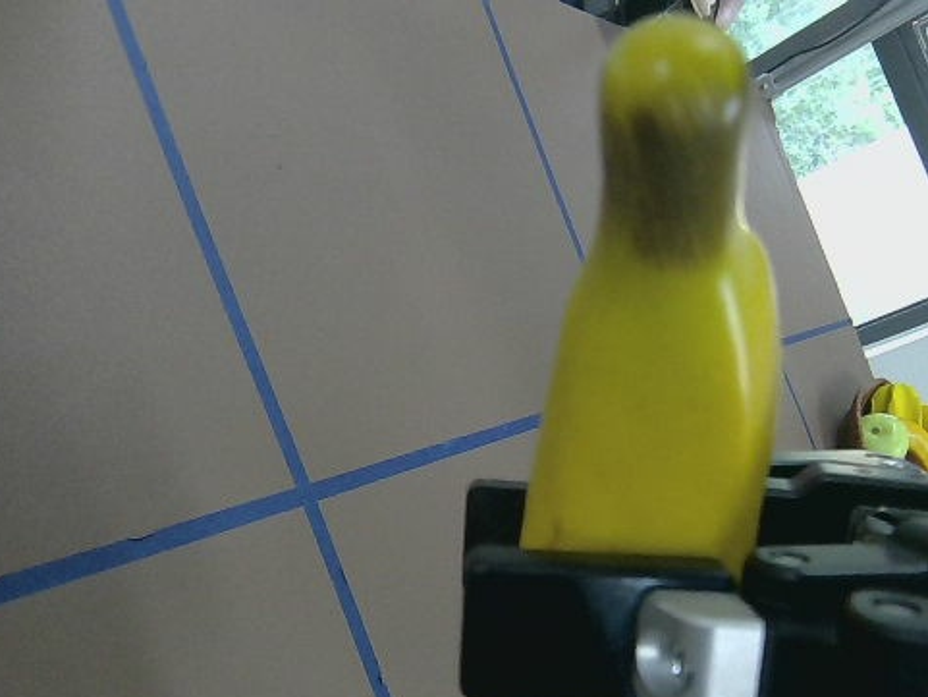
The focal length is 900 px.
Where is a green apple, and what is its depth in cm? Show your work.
Position in the image: (884, 435)
Edges: (861, 435), (909, 435)
Size in the image = 909 - 861 = 48 px
Real size ≈ 5.9 cm
Depth = focal length × real size / size in the image = 900 × 5.9 / 48 = 110.6 cm
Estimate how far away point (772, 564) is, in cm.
10.5
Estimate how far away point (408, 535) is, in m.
0.508
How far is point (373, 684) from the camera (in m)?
0.457
